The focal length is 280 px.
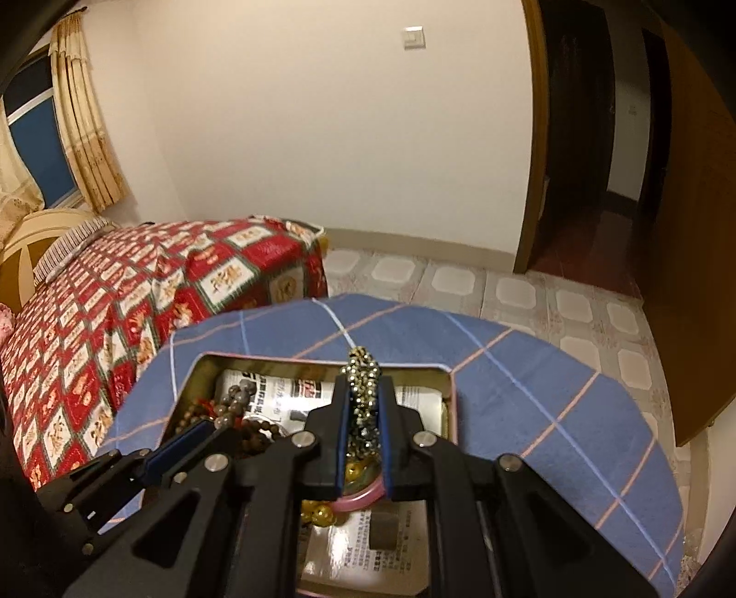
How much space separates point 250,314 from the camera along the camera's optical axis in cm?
31.1

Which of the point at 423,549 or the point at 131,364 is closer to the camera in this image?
the point at 423,549

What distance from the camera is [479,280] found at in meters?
1.22

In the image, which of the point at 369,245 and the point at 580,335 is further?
the point at 369,245

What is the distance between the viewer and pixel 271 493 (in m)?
0.05

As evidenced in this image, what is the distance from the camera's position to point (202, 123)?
1.25m

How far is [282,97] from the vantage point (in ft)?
3.35

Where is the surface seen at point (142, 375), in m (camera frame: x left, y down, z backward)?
(0.250, 0.071, -0.249)

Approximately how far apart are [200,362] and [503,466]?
0.731ft

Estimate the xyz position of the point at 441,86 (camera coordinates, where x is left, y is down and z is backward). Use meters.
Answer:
(-0.312, -0.865, -0.779)

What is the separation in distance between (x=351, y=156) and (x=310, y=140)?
0.23 metres

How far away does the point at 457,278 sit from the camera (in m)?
1.25

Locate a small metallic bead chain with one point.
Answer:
(364, 368)

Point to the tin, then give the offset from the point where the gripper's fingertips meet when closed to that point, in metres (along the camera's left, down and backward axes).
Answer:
(453, 396), offset (-0.055, 0.013, -0.028)

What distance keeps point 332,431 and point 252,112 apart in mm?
1609

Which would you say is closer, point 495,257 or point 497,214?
point 497,214

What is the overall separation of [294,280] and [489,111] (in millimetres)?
975

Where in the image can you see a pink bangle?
(364, 499)

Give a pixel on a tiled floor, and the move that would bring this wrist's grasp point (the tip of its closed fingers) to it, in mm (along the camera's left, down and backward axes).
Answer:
(552, 295), offset (-890, -124, -948)

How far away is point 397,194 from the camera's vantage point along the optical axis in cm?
120.4

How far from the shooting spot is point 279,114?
1.10 metres
